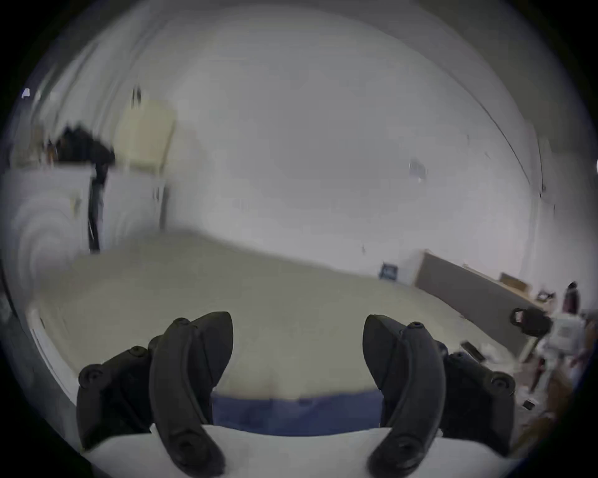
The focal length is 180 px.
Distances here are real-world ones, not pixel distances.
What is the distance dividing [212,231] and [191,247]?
0.713ft

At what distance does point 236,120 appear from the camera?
1.076m

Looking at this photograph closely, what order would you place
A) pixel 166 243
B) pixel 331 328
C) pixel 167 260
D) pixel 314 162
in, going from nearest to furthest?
pixel 331 328
pixel 167 260
pixel 166 243
pixel 314 162

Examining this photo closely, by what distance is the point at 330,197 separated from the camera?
1242 millimetres

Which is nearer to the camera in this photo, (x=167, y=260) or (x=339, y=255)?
(x=167, y=260)

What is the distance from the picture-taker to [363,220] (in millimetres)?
1290

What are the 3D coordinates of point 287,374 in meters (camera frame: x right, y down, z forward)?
(-0.031, 0.338, 0.357)

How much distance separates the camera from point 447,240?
54.70 inches

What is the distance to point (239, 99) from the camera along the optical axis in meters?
1.036

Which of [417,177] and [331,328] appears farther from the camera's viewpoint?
[417,177]

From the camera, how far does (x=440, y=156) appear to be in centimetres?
124.7

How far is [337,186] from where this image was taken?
1.231 meters

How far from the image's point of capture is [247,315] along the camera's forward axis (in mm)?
569

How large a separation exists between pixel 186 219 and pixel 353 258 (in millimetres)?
1342

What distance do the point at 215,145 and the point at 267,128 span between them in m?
0.411

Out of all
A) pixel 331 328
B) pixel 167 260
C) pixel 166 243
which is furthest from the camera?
pixel 166 243

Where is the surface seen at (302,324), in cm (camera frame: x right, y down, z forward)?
(1.2, 31.1, 60.1)

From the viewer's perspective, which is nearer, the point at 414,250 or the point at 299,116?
the point at 299,116

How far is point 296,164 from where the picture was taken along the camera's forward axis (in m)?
1.180

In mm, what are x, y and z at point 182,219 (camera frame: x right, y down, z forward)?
(-912, -156, 1185)

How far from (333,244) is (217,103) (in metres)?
1.456

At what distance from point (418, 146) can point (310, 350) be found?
1741 mm

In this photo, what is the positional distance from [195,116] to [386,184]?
1.647m
